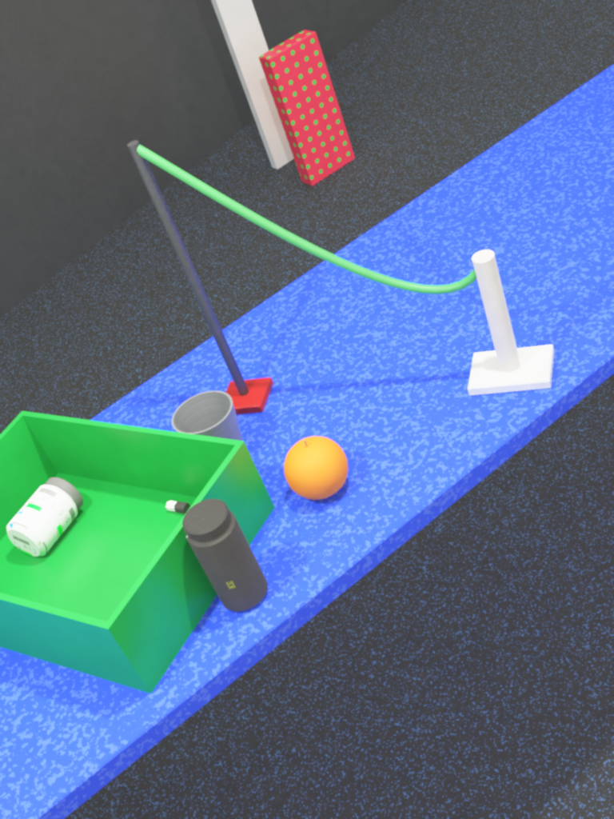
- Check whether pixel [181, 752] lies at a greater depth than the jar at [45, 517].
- Yes.
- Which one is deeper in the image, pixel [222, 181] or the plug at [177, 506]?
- Pixel [222, 181].
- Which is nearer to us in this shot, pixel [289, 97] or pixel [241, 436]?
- Pixel [241, 436].
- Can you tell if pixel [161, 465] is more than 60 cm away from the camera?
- Yes.
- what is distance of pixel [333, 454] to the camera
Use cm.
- 137 cm.
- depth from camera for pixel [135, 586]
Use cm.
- 121 cm.
